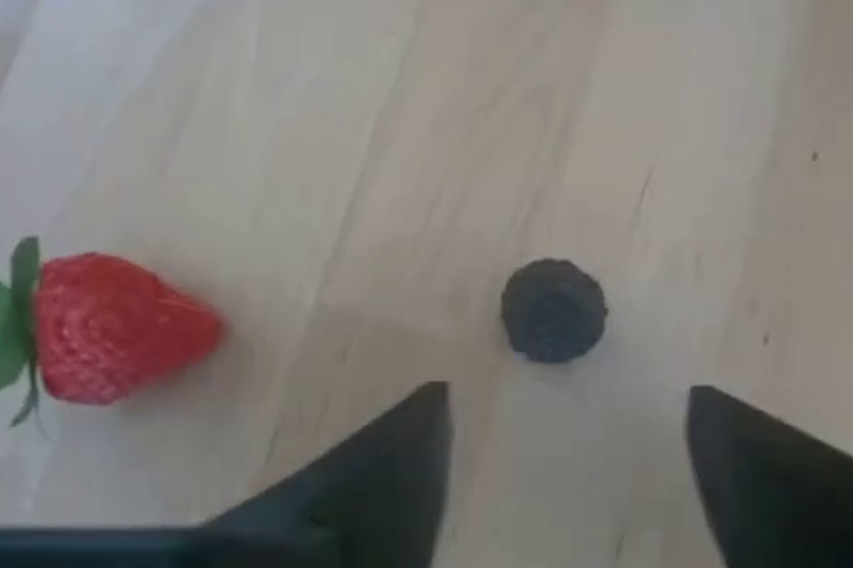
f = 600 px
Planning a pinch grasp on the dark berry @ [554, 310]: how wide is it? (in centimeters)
2.2 cm
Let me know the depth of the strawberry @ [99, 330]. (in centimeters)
11.3 cm
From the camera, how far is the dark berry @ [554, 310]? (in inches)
4.8 in
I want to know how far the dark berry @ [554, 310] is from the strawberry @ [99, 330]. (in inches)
3.5 in
